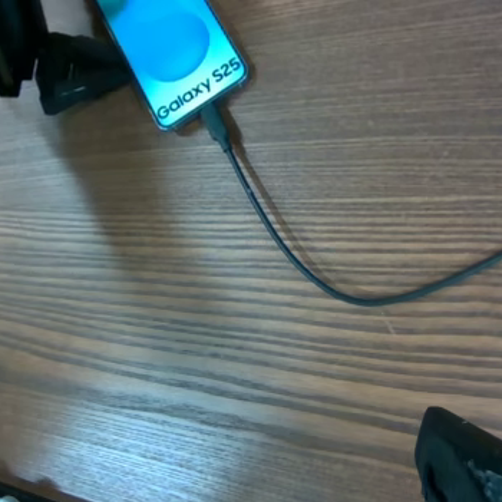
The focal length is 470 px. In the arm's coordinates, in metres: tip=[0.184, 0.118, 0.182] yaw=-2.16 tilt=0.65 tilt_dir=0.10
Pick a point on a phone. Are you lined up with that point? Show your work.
Phone: at (187, 63)
Going straight down, the gripper lands at: (342, 335)
Offset right in the picture ≈ -0.095 m
Offset up in the picture ≈ 0.176 m
Picture right, in the arm's axes = (cos(yaw), sin(yaw)) = (cos(-2.16), sin(-2.16)) = (-0.556, -0.831)
Picture up, in the arm's axes = (-sin(yaw), cos(yaw)) = (0.831, -0.556)
Move = offset right × picture right + offset up × picture up = -0.095 × (-0.556, -0.831) + 0.176 × (0.831, -0.556) = (0.199, -0.019) m
Target = tip + move = (0.184, 0.118) + (0.199, -0.019) = (0.383, 0.099) m
Distance to move = √(0.199² + (-0.019)²) = 0.200 m
Lined up (within 0.02 m)? 0.200 ≥ 0.02, so no
